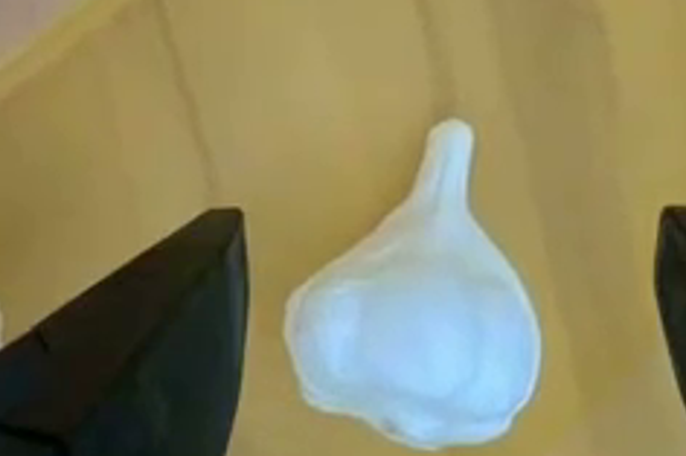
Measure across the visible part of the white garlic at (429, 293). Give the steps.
True size ≈ 5.5 cm
Opposite edges: (287, 345), (514, 264)
Size in pixels = √((514 − 287)² + (345 − 264)²) = 241 px
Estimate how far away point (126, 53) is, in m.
0.218
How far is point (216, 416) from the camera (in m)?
0.093
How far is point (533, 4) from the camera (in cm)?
24.7
